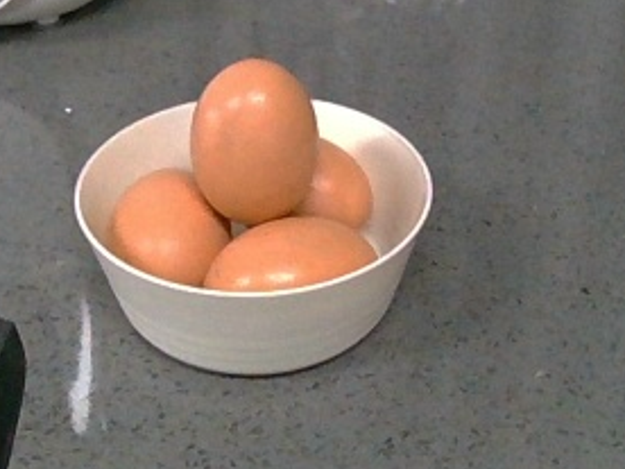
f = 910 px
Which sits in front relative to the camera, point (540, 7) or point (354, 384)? Point (354, 384).
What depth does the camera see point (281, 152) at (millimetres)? 285 mm.
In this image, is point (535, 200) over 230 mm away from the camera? Yes.
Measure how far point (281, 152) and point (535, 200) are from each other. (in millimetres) 140 mm.
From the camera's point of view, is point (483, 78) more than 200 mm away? Yes.
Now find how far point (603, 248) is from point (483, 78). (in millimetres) 148 mm.
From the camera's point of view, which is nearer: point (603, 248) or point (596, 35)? Point (603, 248).
